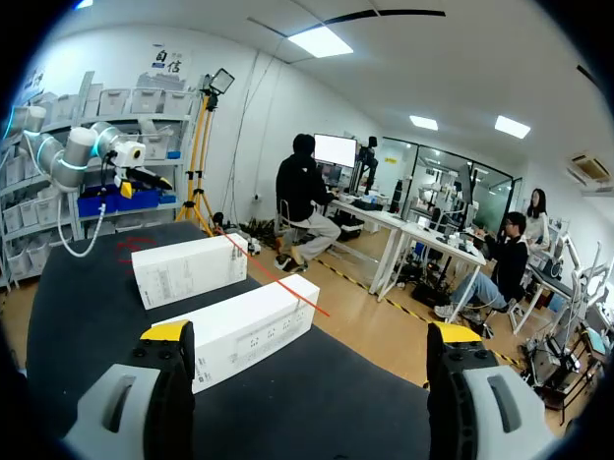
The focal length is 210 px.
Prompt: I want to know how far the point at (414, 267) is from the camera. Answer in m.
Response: 2.45 metres

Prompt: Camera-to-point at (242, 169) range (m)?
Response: 2.73 metres

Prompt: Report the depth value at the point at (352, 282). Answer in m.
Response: 2.08 metres

